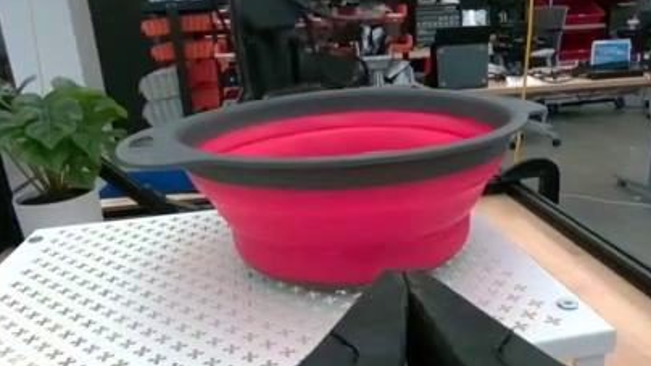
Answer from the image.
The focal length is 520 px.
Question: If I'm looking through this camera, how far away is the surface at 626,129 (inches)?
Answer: It's roughly 174.9 inches from the lens.

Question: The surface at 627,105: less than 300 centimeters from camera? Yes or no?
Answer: No

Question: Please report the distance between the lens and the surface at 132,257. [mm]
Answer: Roughly 331 millimeters from the viewpoint.

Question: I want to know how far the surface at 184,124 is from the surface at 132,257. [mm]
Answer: Roughly 91 millimeters.

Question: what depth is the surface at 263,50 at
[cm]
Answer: Roughly 51.2 centimeters from the viewpoint.

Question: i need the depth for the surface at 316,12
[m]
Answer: About 2.210 meters from the camera.

